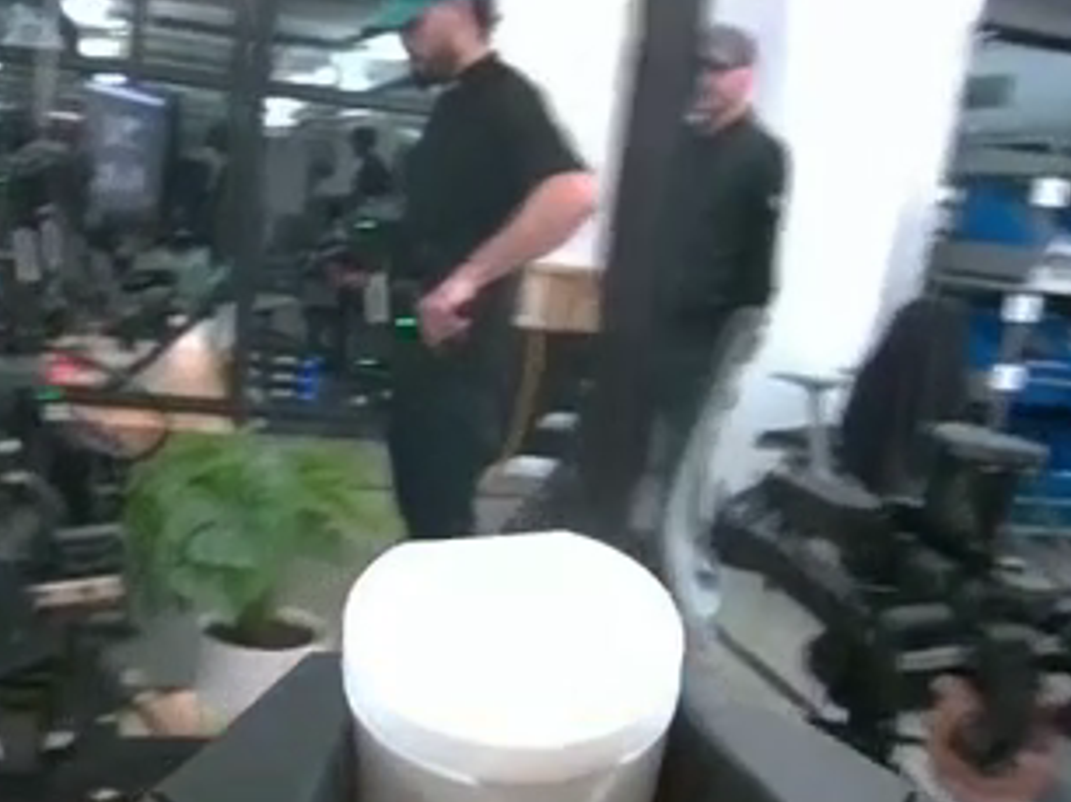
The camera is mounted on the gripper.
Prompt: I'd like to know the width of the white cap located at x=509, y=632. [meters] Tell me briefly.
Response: The white cap located at x=509, y=632 is roughly 0.027 meters across.

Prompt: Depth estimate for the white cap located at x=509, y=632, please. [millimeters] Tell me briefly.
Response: The white cap located at x=509, y=632 sits 93 millimeters from the camera.

